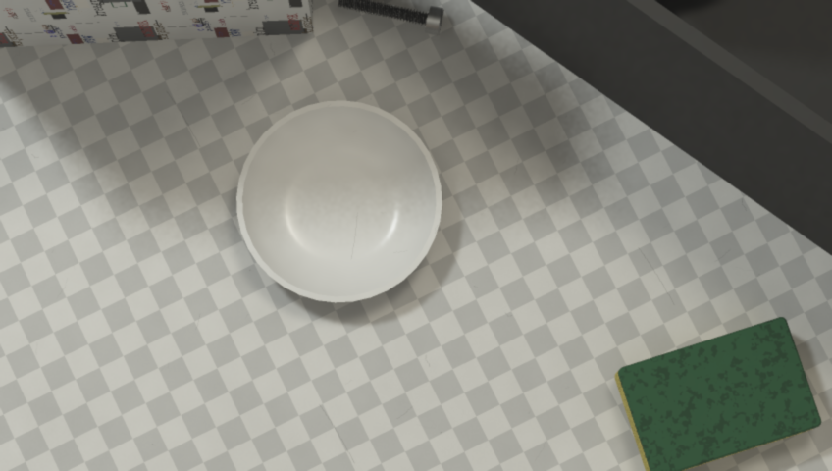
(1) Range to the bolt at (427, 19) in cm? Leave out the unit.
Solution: 112.4
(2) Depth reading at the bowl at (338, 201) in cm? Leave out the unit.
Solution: 111.8
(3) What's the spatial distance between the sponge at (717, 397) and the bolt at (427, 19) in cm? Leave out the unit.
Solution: 24.9
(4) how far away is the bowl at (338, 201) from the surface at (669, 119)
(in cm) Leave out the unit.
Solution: 17.8
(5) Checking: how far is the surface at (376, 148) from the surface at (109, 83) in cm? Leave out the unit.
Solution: 14.7
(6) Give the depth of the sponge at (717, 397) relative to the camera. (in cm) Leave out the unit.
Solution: 108.1
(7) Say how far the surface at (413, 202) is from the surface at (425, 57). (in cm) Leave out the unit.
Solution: 8.1
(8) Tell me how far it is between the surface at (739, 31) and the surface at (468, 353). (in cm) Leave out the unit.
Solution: 22.5
